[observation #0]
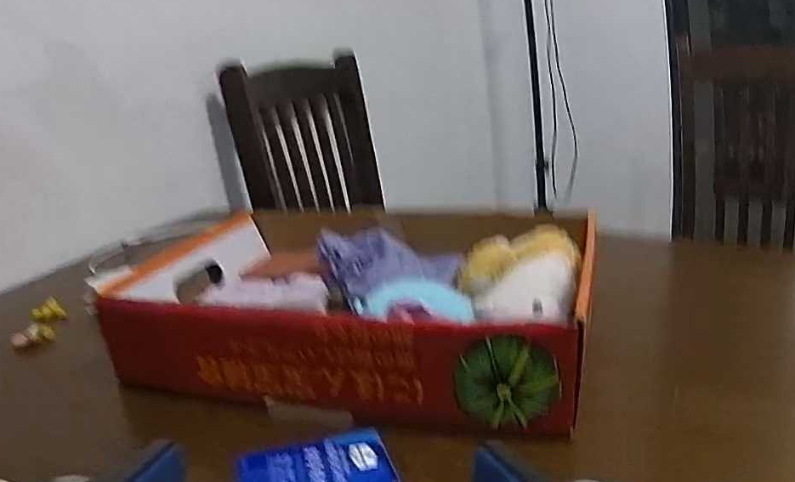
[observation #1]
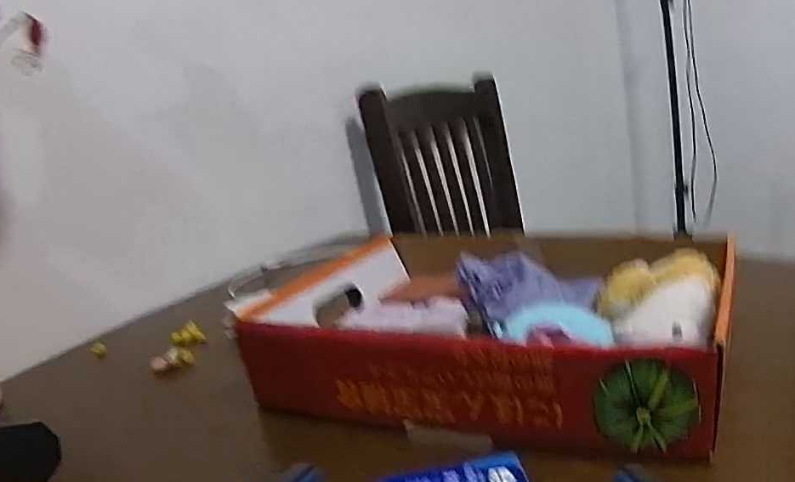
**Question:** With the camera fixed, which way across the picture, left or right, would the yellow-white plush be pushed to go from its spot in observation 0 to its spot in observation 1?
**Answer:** Right

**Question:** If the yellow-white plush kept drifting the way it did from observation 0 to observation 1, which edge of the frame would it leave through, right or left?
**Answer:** Right

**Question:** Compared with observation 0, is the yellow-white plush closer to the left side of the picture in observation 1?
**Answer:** No

